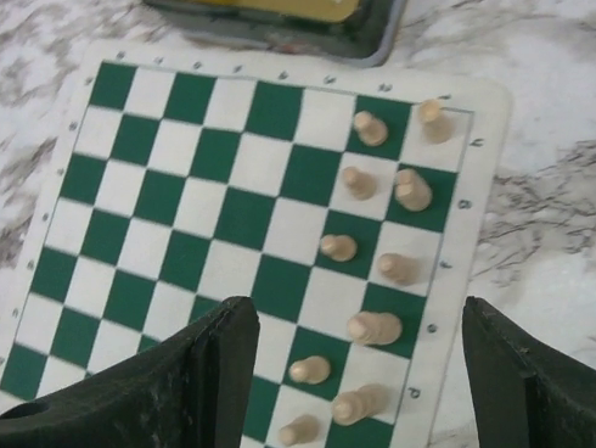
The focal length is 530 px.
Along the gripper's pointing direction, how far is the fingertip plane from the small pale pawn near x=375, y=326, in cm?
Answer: About 6.2 centimetres, forward only.
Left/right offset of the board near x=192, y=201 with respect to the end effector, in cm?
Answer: 12.0 centimetres left, roughly.
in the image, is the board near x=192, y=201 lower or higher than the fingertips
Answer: In the image, the board near x=192, y=201 appears higher than the fingertips.
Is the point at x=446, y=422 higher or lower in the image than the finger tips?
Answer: The point at x=446, y=422 is lower in the image.
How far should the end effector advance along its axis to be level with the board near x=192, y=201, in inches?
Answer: It's 6.8 inches.
